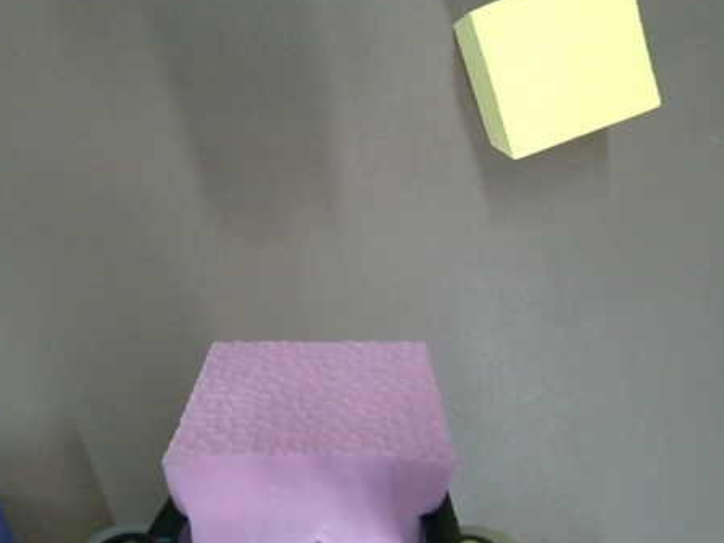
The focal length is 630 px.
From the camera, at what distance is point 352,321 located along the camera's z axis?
0.344 m

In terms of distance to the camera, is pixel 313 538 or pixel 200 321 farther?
pixel 200 321

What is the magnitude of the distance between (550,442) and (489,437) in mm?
36

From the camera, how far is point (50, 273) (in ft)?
1.122

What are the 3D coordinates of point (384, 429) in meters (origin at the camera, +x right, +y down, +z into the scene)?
(0.005, 0.037, 0.147)

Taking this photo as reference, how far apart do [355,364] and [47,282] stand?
240 millimetres

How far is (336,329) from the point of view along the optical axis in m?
0.346

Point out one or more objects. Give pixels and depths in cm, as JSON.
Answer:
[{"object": "loose yellow cube", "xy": [561, 58], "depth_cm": 24.4}, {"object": "small pink matte foam cube", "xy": [313, 445], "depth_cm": 14.0}]

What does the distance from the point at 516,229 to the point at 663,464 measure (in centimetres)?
17.0

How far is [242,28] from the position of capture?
0.995 feet

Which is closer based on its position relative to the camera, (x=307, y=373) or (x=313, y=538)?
(x=313, y=538)

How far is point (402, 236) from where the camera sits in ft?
1.082

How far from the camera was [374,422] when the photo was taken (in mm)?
149

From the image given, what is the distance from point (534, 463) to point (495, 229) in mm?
144

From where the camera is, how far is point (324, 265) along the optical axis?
336 millimetres

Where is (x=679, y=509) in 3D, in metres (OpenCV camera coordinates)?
(0.190, 0.143, 0.372)

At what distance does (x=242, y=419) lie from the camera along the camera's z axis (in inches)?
5.88

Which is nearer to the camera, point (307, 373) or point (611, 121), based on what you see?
point (307, 373)
